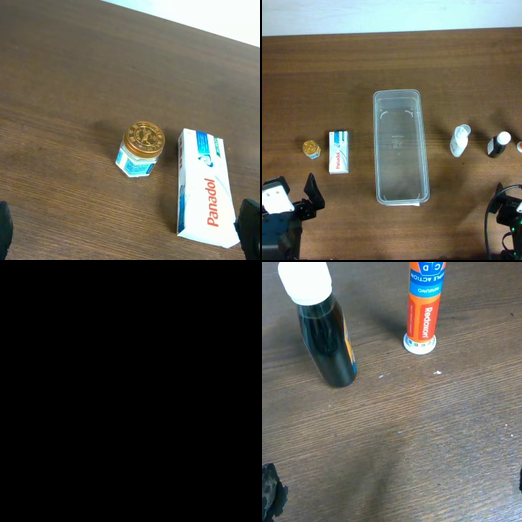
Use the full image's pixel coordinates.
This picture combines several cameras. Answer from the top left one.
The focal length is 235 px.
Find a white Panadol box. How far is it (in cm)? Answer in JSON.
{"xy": [205, 188], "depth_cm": 23.0}
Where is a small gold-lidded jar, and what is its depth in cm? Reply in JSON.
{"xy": [141, 149], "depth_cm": 21.7}
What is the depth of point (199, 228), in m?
0.204
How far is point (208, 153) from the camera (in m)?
0.262
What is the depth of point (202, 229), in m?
0.204
